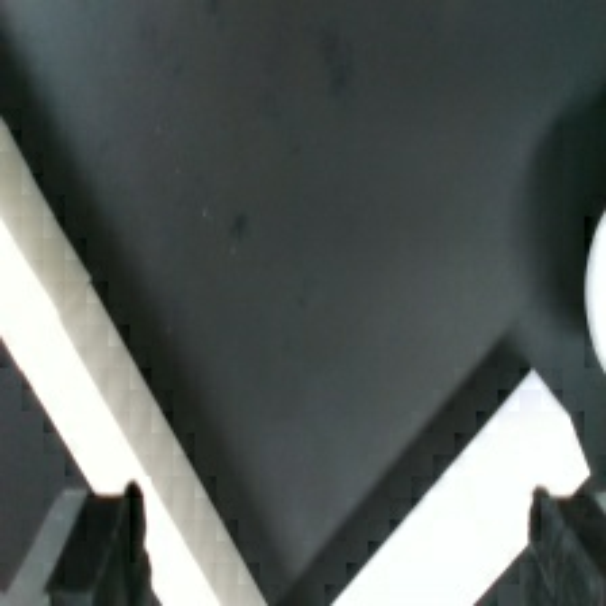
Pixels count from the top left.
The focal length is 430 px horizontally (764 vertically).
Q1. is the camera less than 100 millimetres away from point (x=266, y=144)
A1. No

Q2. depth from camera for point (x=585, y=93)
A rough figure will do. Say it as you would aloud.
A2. One hundred ninety-one millimetres

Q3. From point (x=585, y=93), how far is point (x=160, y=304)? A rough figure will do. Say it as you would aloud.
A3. Two hundred millimetres

